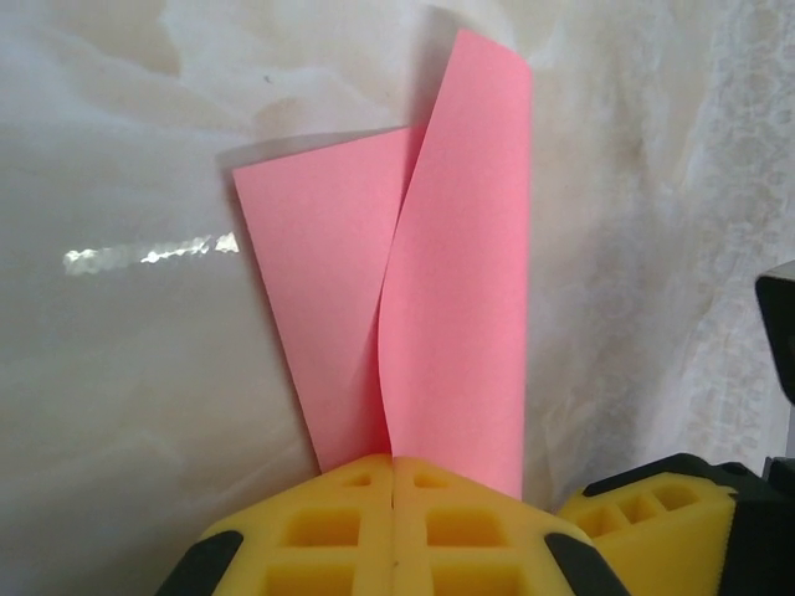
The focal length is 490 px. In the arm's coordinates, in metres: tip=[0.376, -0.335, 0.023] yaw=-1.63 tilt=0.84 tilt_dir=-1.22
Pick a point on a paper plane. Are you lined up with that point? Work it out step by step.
Paper plane: pixel (458, 248)
Where the gripper would land if it went straight down: (374, 470)
Gap right in the picture ~ 0.014 m
Gap up in the picture ~ 0.044 m
Picture right, in the arm's axes = (cos(yaw), sin(yaw)) = (cos(-1.63), sin(-1.63)) = (-0.059, -0.998)
Picture up, in the arm's axes = (-sin(yaw), cos(yaw)) = (0.998, -0.059)
Move = gap right * picture right + gap up * picture up = 0.014 * (-0.059, -0.998) + 0.044 * (0.998, -0.059) = (0.043, -0.017) m
Target = tip + move = (0.376, -0.335) + (0.043, -0.017) = (0.419, -0.352) m
Length of the move = sqrt(0.043**2 + (-0.017)**2) = 0.046 m
Lined up (within 0.02 m)? 0.046 >= 0.02, so no
